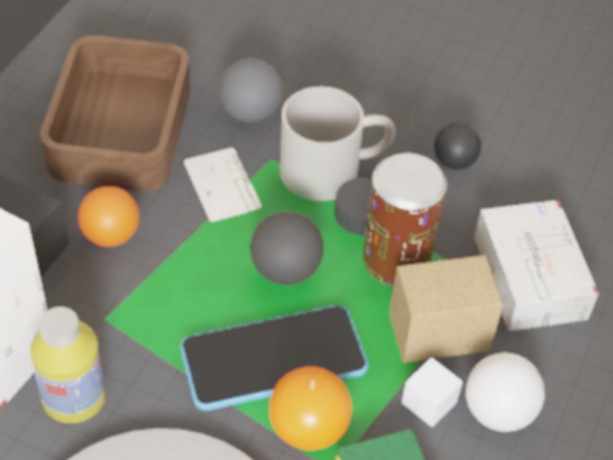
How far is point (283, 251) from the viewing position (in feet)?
3.50

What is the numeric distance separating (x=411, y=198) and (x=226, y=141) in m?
0.27

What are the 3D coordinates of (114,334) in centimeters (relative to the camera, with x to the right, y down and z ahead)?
(-17.4, 9.5, 107.4)

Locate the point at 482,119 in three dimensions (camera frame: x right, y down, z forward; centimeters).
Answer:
(19.1, -12.0, 127.0)

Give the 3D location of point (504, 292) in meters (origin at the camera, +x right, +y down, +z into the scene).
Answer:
(0.184, 0.058, 1.091)

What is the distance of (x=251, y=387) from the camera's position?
103.5 cm

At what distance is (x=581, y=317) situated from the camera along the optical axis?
43.35 inches

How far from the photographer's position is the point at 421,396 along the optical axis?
1.01 m

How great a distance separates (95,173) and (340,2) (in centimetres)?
38.8

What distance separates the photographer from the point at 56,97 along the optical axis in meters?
1.19

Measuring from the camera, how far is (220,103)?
126.6 centimetres

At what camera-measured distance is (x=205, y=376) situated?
104.0 centimetres

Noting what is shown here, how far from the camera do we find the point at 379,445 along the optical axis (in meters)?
0.98

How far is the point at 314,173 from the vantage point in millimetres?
1155
